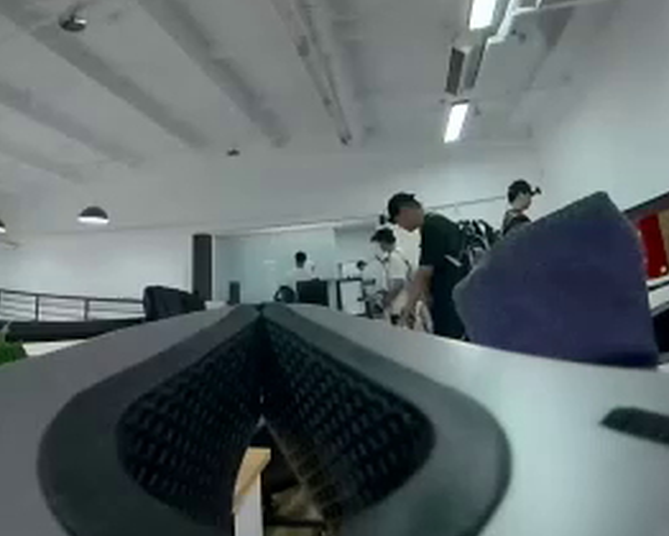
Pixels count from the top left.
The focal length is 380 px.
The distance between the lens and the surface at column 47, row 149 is 454 centimetres.
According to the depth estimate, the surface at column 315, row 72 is 354 centimetres from the camera.
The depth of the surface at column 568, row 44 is 336 centimetres.
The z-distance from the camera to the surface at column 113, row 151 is 499 centimetres.
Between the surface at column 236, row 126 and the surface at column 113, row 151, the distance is 197 centimetres.
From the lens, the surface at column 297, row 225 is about 586 centimetres away.
